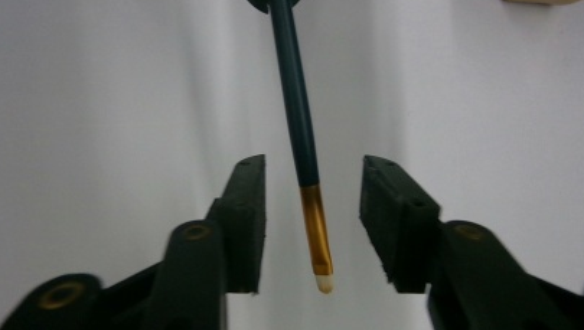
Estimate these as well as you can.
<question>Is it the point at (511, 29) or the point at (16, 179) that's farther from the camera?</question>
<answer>The point at (511, 29) is more distant.</answer>
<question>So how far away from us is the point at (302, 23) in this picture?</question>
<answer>I'd estimate 16.7 cm.</answer>
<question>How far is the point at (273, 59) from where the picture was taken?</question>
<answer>About 16.4 cm.</answer>
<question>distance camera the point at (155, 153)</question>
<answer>That's 15.1 cm.</answer>
